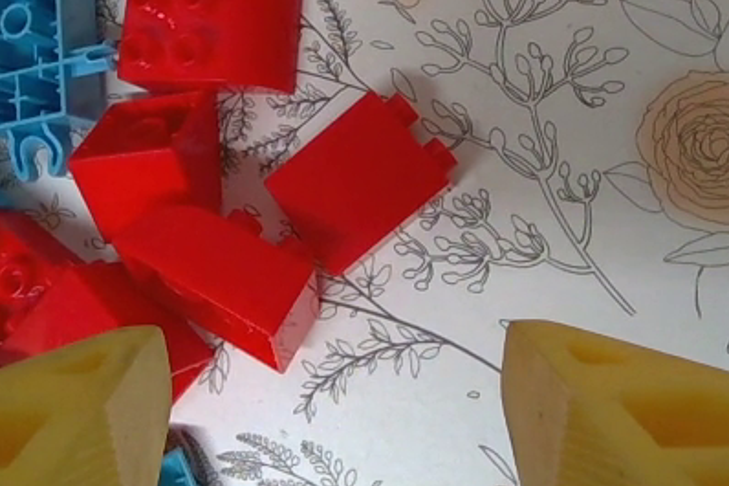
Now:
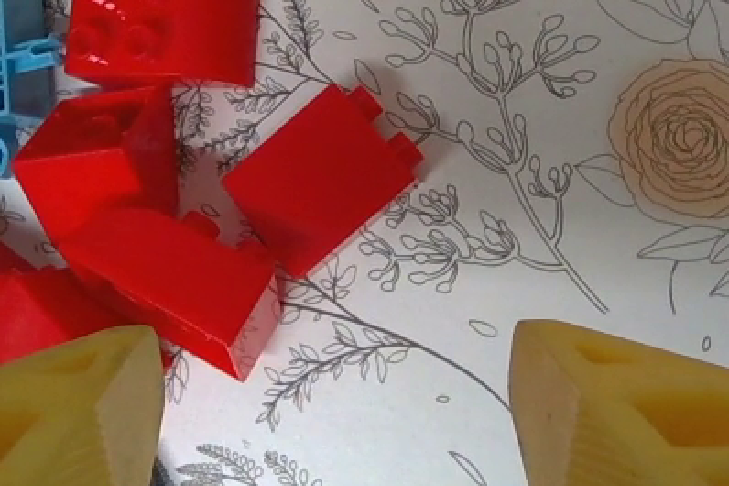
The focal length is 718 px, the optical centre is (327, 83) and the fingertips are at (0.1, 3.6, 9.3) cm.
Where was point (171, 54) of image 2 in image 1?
[217, 61]
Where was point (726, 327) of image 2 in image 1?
out of view
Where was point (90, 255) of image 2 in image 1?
[141, 250]
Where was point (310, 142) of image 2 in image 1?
[349, 146]
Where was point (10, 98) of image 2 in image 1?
[66, 100]
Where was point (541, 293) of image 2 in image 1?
[569, 295]
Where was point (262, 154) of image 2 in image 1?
[303, 157]
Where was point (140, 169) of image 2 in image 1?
[186, 169]
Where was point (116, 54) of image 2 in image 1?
[165, 60]
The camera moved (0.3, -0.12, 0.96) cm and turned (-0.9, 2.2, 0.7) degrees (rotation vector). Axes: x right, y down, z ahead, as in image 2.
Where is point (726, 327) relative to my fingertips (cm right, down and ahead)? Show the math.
In image 1: out of view, so can't triangulate
Depth ≈ 16.2 cm
Right of the camera = (x − centre x) × depth ÷ focal length = (726 − 327) × 16.2 ÷ 718 = 9.0 cm
Down from the camera = (y − centre y) × depth ÷ focal length = (327 − 83) × 16.2 ÷ 718 = 5.5 cm
Offset = (right, down, depth) − fingertips = (9.0, 5.5, 16.2) − (0.1, 3.6, 9.3) = (8.9, 1.9, 6.9) cm
Would closing now pinch that exact spot? no
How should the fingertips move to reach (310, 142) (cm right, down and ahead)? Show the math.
In image 1: (349, 146)
Lens distortion: small
Without the rotation = (349, 146) rotated by (0.9, -2.2, -0.7) degrees = (322, 135)
Disparity in x = 322 − 310 = 12 px
Pixels from centre = 322 − 327 = -5 px
Depth = (focal length × move right − pixels from centre × move ahead) ÷ disparity = (718 × 0.3 − (-5) × 0.96) ÷ 12 = (215.4 − (-4.8)) ÷ 12 = 220.2 ÷ 12 = 18.3 cm
Right of the camera = (x − centre x) × depth ÷ focal length = (310 − 327) × 18.3 ÷ 718 = -0.4 cm
Down from the camera = (y − centre y) × depth ÷ focal length = (142 − 83) × 18.3 ÷ 718 = 1.5 cm
Offset = (right, down, depth) − fingertips = (-0.4, 1.5, 18.3) − (0.1, 3.6, 9.3) = (-0.5, -2.1, 9.0) cm
Would closing now pinch that exact spot? no
